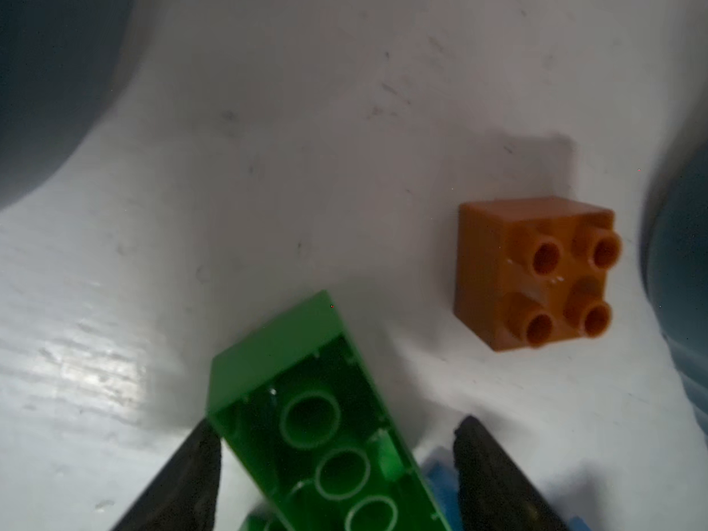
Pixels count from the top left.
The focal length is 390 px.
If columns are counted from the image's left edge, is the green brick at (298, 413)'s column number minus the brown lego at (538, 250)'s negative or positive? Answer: negative
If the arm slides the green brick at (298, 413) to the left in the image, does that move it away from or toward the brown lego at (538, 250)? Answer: away from
